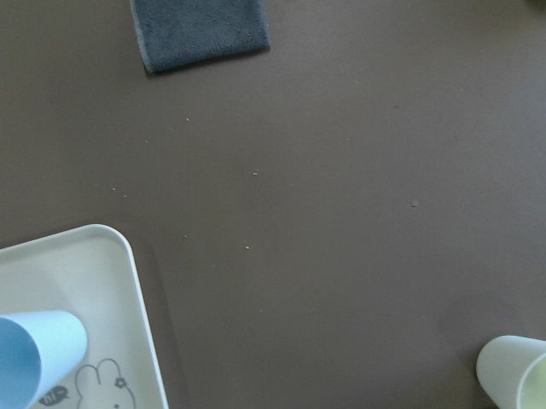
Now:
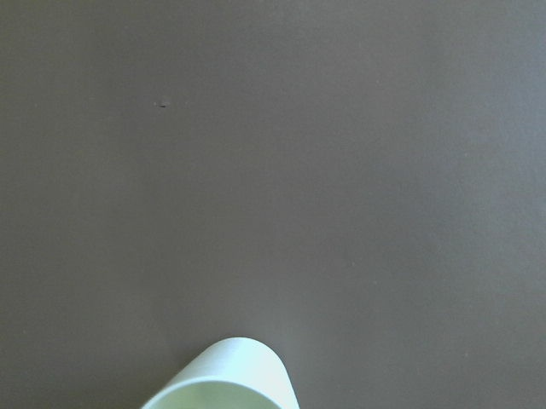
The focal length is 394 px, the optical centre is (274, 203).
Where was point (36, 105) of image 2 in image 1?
[292, 214]
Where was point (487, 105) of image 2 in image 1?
out of view
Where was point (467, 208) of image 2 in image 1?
out of view
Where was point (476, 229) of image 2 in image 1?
out of view
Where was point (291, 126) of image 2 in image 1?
[463, 204]
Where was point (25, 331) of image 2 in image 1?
[310, 369]
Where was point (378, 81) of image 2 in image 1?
[513, 167]
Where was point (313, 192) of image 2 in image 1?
[486, 245]
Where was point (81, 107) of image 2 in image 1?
[323, 212]
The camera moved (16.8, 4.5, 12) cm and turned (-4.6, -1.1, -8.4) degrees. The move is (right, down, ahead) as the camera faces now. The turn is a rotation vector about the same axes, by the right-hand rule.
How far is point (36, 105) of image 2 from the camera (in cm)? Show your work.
Match in image 1: (292, 214)
Lens distortion: small
With the camera's turn undone = (292, 214) rotated by (4.6, 1.1, 8.4) degrees = (300, 186)
Shift in x = 300 − 36 = 264 px
Pixels from centre = 300 − 274 = 26 px
Depth = (focal length × move right − pixels from centre × move ahead) / shift = (394 × 16.8 − 26 × 12) / 264 = (6619.2 − 312) / 264 = 6307.2 / 264 = 23.9 cm
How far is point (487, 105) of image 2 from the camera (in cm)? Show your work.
Match in image 1: out of view, so can't triangulate
Depth ≈ 23.2 cm
